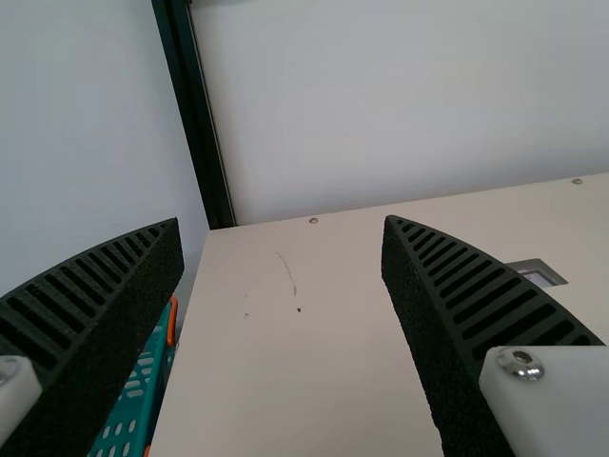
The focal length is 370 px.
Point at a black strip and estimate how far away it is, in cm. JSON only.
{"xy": [169, 24], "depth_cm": 46.9}
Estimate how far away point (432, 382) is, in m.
0.090
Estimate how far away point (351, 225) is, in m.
0.556
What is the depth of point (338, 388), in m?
0.312
